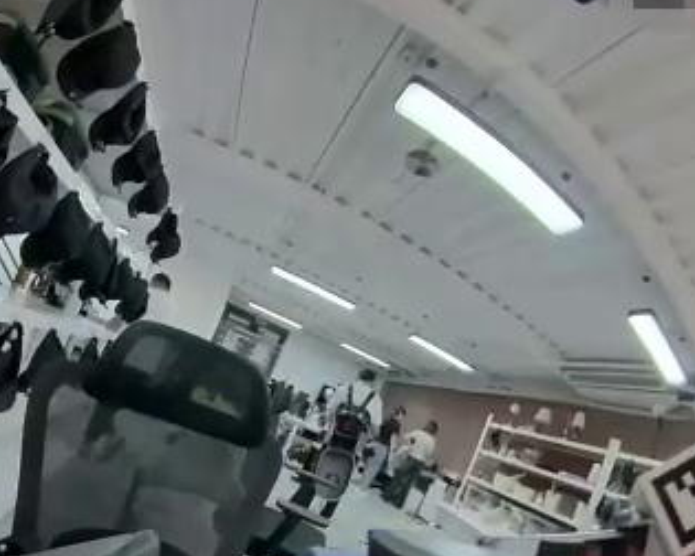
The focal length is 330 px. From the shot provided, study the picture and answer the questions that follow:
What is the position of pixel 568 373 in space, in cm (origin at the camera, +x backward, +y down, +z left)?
(-413.0, 109.4, -298.3)

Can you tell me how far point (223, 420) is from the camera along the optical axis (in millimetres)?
567

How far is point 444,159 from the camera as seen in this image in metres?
2.42

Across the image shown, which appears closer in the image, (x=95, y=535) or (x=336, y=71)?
(x=95, y=535)

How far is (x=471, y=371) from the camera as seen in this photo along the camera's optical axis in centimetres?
539.9

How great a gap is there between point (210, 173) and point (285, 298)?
2488mm

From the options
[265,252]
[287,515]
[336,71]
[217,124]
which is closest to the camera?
[287,515]

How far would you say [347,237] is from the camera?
3.89 metres

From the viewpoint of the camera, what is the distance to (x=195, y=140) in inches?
117.74

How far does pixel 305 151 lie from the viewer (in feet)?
9.25

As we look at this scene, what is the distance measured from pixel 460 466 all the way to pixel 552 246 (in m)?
3.75

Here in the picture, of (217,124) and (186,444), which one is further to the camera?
(217,124)

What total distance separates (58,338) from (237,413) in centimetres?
89.6

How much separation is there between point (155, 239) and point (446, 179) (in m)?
2.07

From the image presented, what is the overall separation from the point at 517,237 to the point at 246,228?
10.780 feet

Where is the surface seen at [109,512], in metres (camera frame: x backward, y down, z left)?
(-0.391, 0.406, 0.416)

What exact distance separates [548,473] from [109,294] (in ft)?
16.02

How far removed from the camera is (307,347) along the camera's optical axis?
544.6cm

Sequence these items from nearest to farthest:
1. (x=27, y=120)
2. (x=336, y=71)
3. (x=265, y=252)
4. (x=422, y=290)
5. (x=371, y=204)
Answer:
(x=27, y=120) < (x=336, y=71) < (x=371, y=204) < (x=422, y=290) < (x=265, y=252)

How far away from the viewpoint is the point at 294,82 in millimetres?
2204

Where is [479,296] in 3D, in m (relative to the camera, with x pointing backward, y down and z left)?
(-3.909, 0.173, -1.524)

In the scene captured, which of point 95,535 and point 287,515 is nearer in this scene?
point 95,535

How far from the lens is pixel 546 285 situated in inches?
128.54
